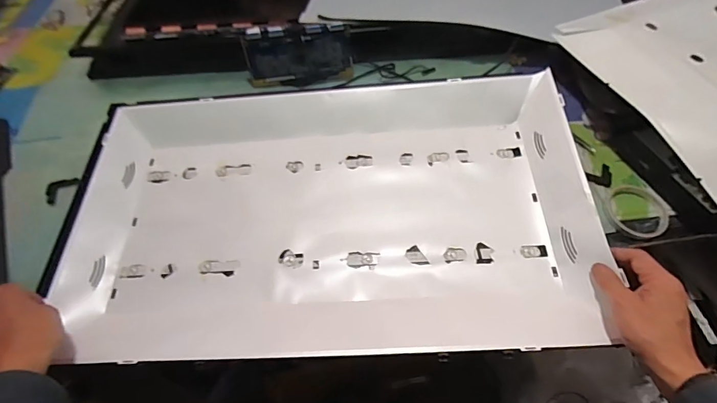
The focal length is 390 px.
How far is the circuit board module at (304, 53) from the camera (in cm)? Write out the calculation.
Edge pixels: (245, 58), (350, 54)
Physical span: about 19.9 cm
Span in pixels = sqrt((350 - 245)^2 + (58 - 54)^2) = 105 px
Distance = focal length * physical span / span in pixels = 390 * 19.9 / 105 = 73.9 cm
